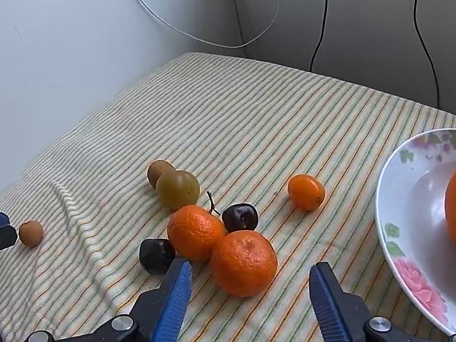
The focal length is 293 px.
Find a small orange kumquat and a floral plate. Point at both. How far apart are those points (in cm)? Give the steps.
Small orange kumquat: pixel (305, 192), depth: about 19.9 cm
Floral plate: pixel (416, 274), depth: about 13.7 cm
Offset across the image: about 6.9 cm
Depth offset = 19.9 - 13.7 = 6.2 cm
Total distance = sqrt(offset across the image^2 + depth offset^2) = sqrt(6.9^2 + 6.2^2) = 9.3 cm
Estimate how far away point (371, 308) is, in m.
0.152
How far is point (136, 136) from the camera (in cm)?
31.7
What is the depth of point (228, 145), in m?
0.273
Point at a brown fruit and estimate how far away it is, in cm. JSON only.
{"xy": [30, 232], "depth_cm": 22.0}
